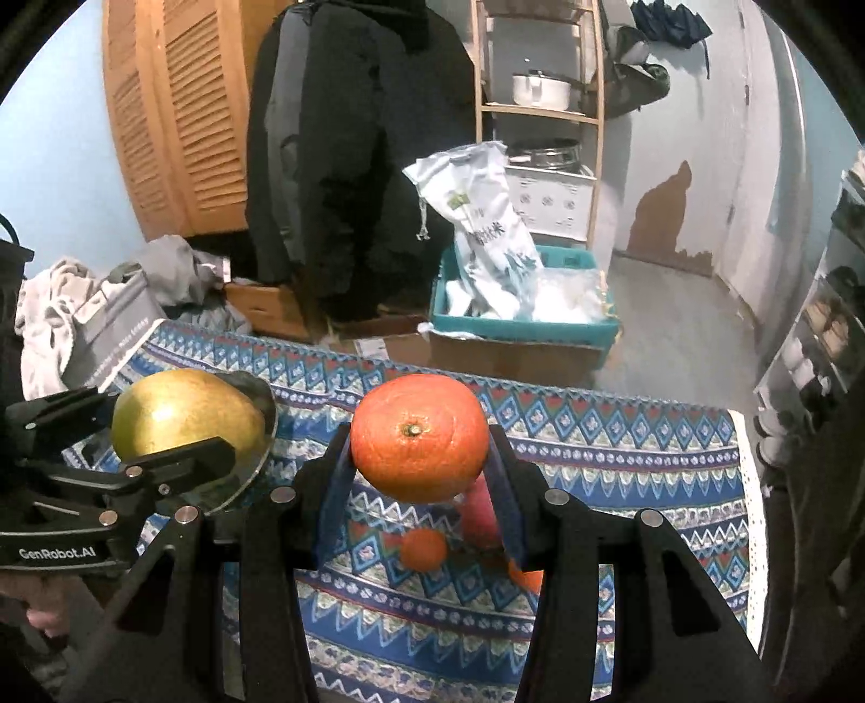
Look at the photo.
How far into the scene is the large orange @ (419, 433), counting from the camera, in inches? 3.6 in
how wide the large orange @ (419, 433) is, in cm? 4.3 cm
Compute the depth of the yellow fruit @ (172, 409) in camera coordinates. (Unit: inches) 4.4 in
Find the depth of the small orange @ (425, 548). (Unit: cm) 26.3 cm
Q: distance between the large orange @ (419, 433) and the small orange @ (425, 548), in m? 0.230 m
